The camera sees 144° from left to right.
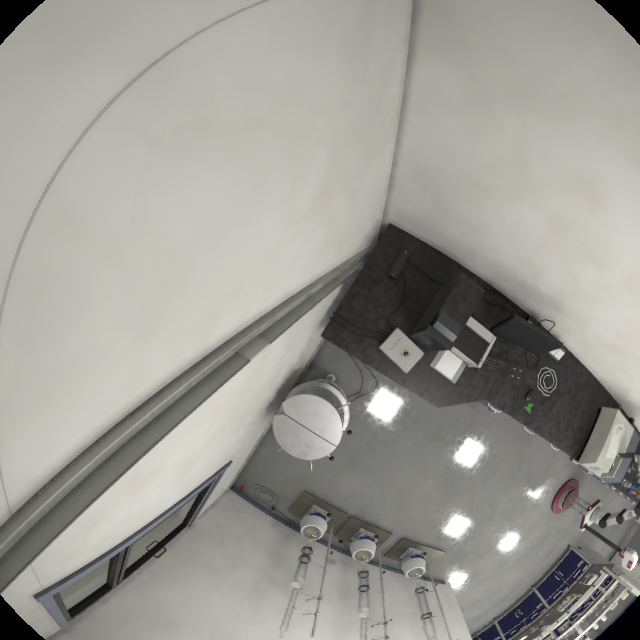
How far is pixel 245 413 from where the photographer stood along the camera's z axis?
125.2 cm

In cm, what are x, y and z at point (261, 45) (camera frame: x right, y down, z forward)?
(-8.1, -37.9, 19.5)

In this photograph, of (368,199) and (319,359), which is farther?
(319,359)

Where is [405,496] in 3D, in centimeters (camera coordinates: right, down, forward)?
(89.6, 185.0, 211.4)

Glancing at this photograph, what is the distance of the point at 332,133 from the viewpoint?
0.506 meters

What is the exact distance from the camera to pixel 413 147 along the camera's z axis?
3.047 ft

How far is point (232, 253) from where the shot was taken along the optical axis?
1.551 ft

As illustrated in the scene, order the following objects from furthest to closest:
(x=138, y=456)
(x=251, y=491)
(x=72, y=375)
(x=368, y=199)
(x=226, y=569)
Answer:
1. (x=251, y=491)
2. (x=226, y=569)
3. (x=368, y=199)
4. (x=138, y=456)
5. (x=72, y=375)

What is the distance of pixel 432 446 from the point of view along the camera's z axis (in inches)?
85.14

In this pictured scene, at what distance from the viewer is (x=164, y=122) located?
0.188 metres

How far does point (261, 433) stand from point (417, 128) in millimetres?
2527

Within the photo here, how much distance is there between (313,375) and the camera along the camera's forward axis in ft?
7.904

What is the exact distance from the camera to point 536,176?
2.026 feet

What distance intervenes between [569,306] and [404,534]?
2757 mm

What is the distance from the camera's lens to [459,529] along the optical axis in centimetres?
194.0

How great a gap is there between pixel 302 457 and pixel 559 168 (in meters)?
2.011

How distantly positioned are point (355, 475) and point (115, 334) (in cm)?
255.8

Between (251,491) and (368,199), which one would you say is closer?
(368,199)

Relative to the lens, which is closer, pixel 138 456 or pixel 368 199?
pixel 138 456

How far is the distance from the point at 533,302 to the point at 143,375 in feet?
6.732

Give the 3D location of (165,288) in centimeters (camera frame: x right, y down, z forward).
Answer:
(-24.8, -5.1, 35.4)

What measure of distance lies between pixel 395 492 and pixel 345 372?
4.655ft

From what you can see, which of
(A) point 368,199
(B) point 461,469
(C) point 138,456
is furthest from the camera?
(B) point 461,469
